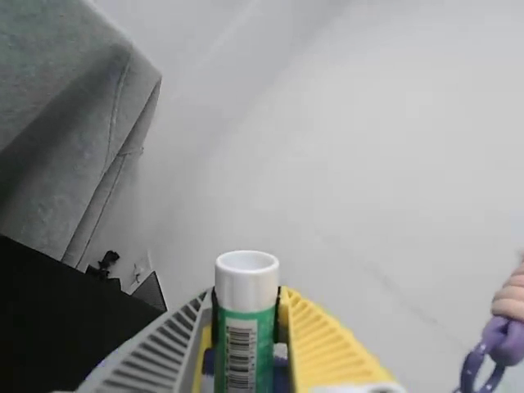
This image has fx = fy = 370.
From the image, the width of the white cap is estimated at 2 cm.
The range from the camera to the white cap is 12 cm.
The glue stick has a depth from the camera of 12 cm.
